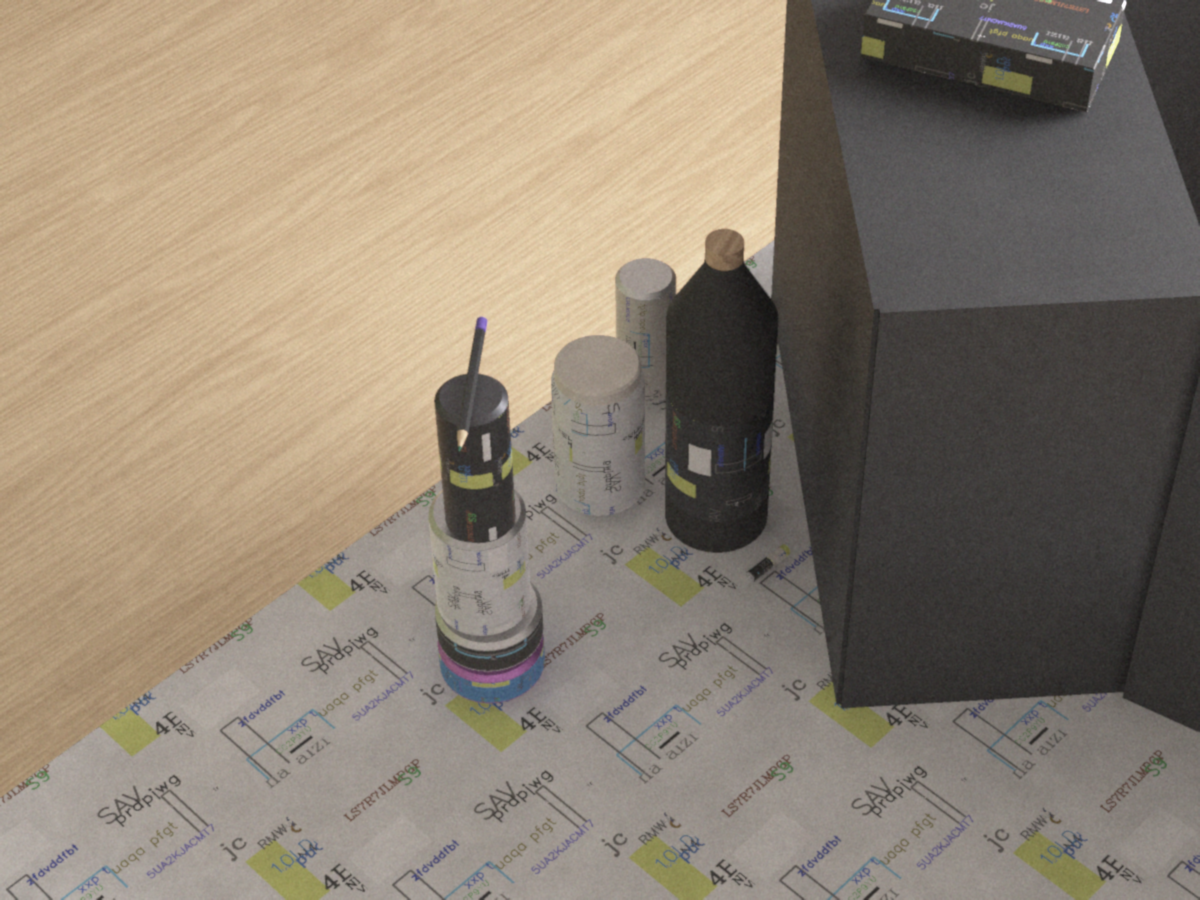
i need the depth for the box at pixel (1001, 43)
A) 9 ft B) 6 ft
B
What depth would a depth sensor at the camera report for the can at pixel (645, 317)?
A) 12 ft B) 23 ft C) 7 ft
C
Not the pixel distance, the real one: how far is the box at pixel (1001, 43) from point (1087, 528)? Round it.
1 ft
